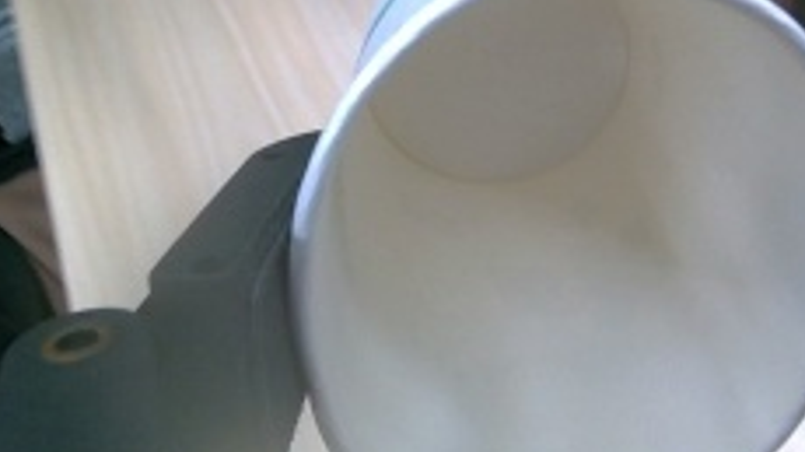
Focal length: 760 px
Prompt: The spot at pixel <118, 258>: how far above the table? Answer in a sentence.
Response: It's 0 inches up.

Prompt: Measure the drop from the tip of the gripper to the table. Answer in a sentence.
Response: The drop is 4 inches.

